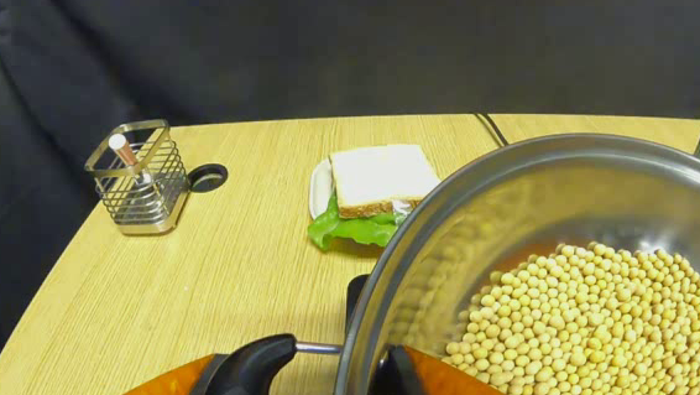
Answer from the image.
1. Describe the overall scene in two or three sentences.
A light wooden table stands in front of a dark cloth backdrop. On it are a wire basket and a sandwich with a green leaf on a white plate, while a large metal pot full of round, pale yellow beans fills the right side. Orange and black gripper fingers reach in from the bottom edge, by the pot's rim.
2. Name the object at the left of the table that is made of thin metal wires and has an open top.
A wire basket
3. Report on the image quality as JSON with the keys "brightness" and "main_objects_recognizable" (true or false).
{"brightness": "well lit tabletop with a dark background", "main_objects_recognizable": true}
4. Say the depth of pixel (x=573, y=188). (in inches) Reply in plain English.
As far as I can tell, pixel (x=573, y=188) is 7.7 inches from the camera.
